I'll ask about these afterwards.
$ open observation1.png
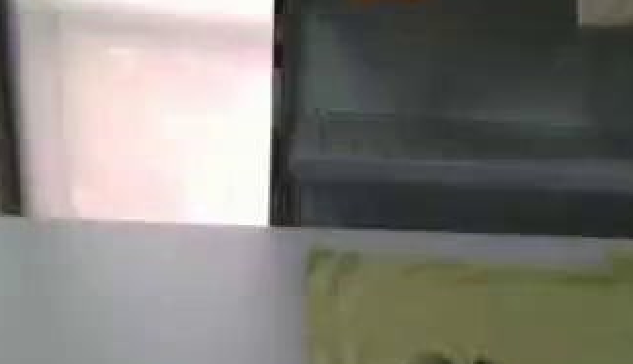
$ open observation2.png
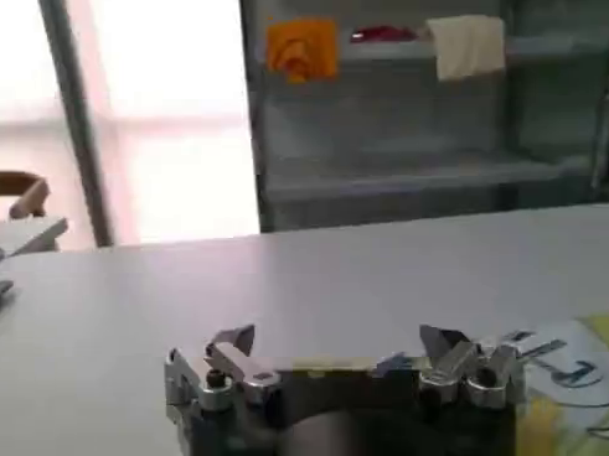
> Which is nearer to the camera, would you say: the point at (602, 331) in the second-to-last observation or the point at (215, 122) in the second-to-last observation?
The point at (602, 331) in the second-to-last observation.
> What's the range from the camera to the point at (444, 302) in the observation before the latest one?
0.47 m.
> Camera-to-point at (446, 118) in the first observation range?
1.52 m.
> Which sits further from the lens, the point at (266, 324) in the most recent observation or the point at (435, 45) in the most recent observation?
The point at (435, 45) in the most recent observation.
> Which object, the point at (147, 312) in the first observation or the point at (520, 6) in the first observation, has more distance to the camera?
The point at (520, 6) in the first observation.
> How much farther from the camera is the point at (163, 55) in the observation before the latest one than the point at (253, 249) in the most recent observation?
1.15 m.
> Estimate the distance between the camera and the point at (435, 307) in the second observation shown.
0.39 m.
